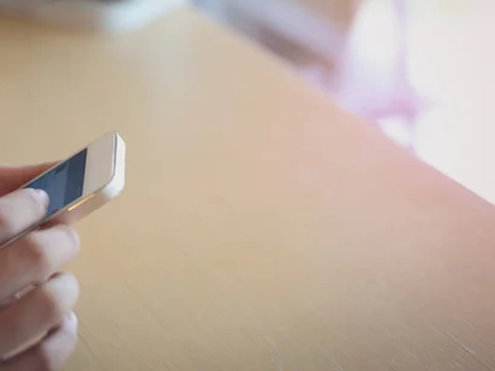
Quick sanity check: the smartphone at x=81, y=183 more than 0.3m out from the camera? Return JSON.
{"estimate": true}
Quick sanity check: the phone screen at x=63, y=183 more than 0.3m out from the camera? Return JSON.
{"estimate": true}
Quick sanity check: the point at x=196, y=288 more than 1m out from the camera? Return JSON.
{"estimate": false}
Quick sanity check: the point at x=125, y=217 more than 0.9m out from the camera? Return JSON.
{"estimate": false}
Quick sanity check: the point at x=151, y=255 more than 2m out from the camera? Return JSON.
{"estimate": false}
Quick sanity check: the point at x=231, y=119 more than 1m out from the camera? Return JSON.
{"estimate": false}
